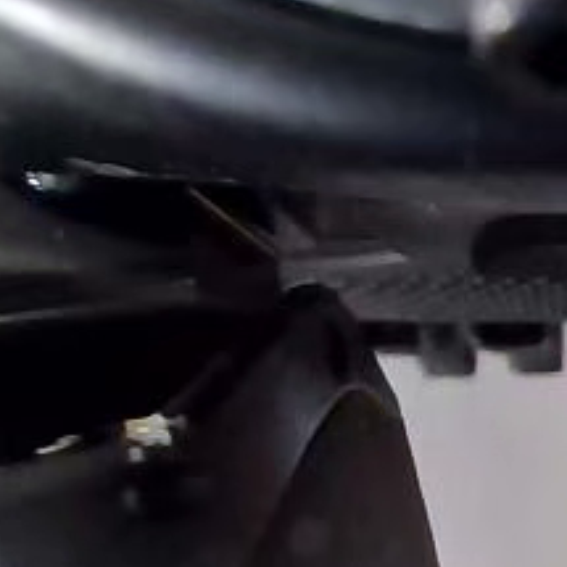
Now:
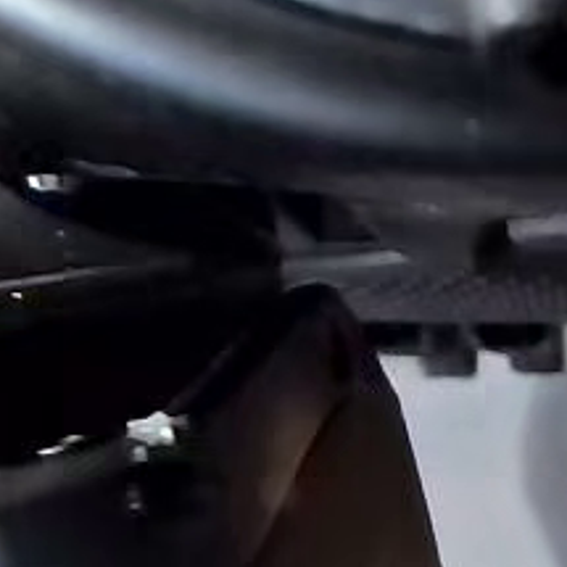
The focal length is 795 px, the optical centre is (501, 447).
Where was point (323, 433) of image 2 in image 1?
on the gripper
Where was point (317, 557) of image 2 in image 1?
on the gripper
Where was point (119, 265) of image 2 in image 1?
on the gripper
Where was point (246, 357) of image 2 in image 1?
on the gripper
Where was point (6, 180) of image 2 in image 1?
on the gripper
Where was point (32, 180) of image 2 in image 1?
on the gripper
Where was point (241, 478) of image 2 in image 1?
on the gripper
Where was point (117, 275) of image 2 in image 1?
on the gripper
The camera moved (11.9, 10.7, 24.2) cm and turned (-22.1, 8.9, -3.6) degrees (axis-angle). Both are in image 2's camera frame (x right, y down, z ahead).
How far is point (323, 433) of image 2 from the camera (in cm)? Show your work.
In image 1: it moves with the camera, so can't triangulate
Depth ≈ 7.2 cm
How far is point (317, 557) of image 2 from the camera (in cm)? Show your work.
In image 1: it moves with the camera, so can't triangulate
Depth ≈ 6.6 cm
